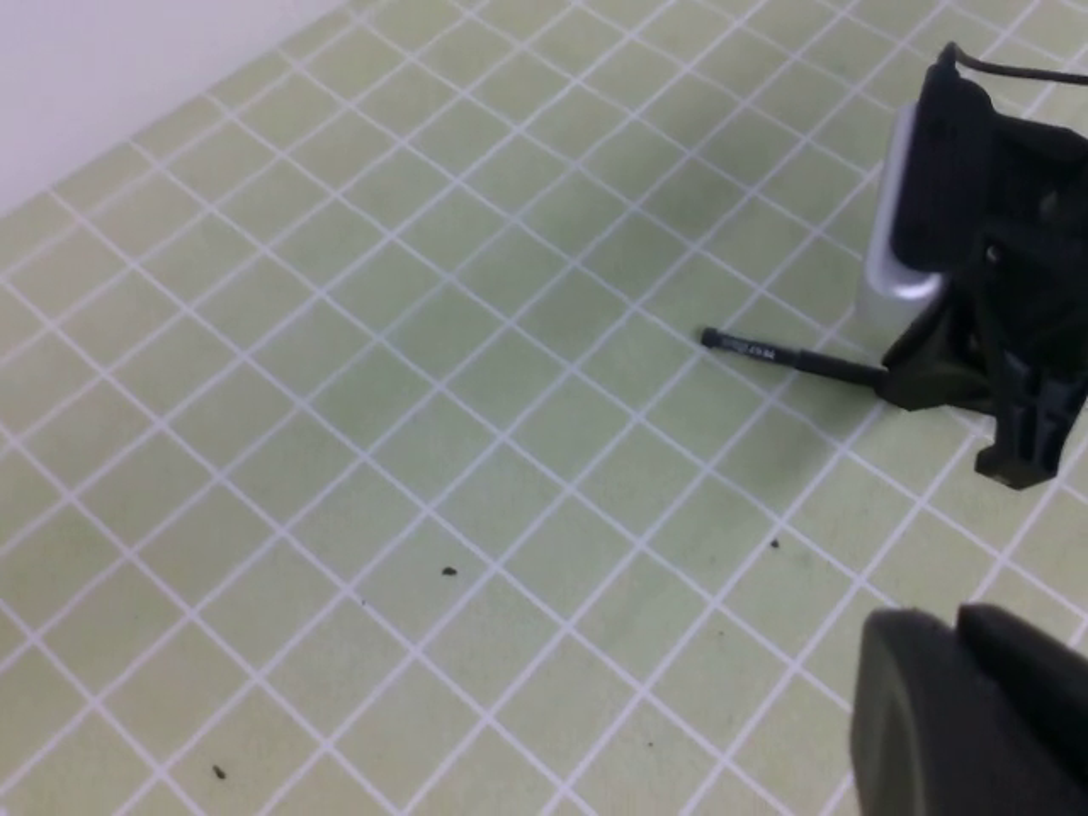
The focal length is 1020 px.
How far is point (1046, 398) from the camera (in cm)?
36.6
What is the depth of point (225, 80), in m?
0.56
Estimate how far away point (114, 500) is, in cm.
44.3
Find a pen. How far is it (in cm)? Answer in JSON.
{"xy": [791, 359], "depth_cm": 48.4}
